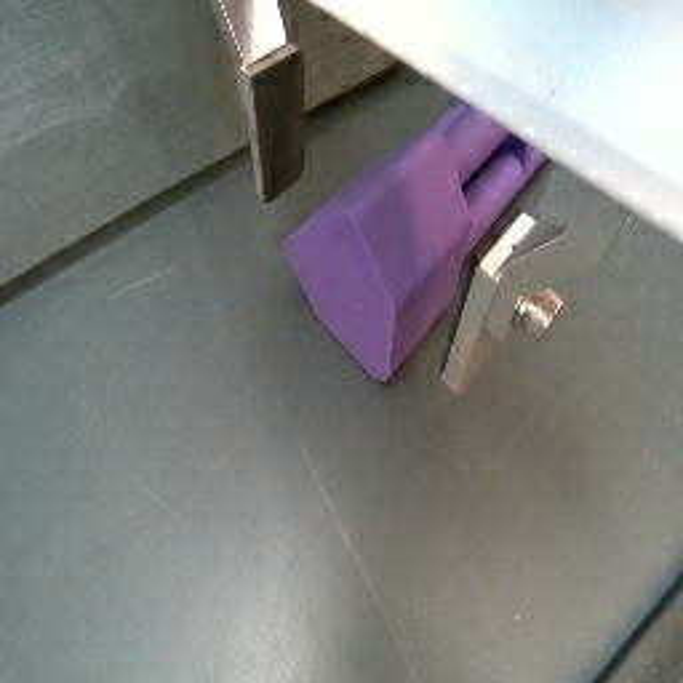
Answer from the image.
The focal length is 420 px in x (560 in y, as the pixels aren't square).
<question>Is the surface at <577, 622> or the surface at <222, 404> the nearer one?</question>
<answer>surface at <577, 622></answer>
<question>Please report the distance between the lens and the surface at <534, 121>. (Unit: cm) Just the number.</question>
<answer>6.9</answer>
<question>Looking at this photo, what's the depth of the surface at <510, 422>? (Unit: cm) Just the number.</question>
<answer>15.0</answer>
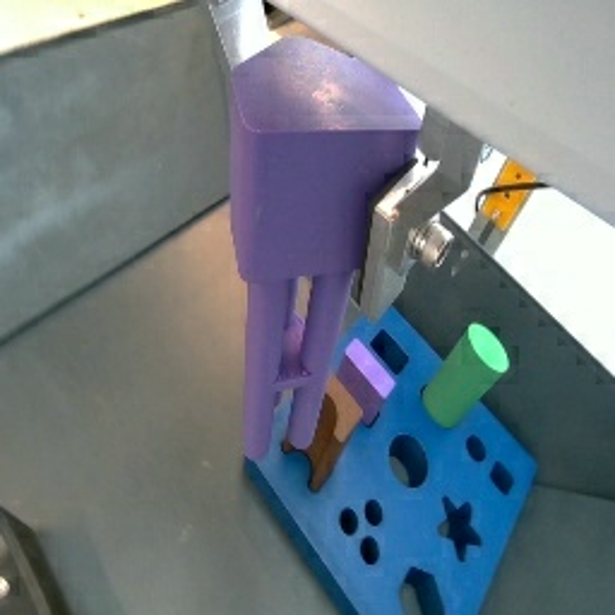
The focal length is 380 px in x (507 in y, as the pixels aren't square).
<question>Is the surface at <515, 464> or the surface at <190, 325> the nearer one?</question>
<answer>surface at <515, 464></answer>
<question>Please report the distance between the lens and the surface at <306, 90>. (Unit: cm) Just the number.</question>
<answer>12.3</answer>
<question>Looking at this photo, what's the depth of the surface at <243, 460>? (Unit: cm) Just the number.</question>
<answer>41.3</answer>
